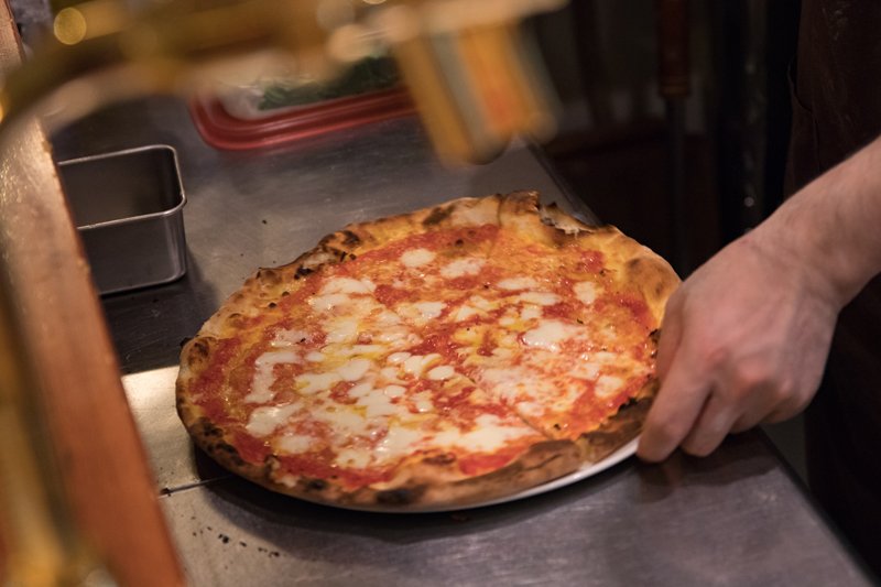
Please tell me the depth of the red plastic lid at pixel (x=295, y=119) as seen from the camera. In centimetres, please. Around 139.3 centimetres.
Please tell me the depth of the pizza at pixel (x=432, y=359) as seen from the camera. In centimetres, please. Around 107.7 centimetres.
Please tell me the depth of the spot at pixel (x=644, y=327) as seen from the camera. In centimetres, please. Around 106.9 centimetres.
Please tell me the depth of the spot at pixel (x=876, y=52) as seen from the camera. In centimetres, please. Around 112.7 centimetres.
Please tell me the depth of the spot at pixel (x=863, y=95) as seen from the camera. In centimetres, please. Around 113.9 centimetres.
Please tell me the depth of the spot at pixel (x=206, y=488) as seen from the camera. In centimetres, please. Around 99.8 centimetres.
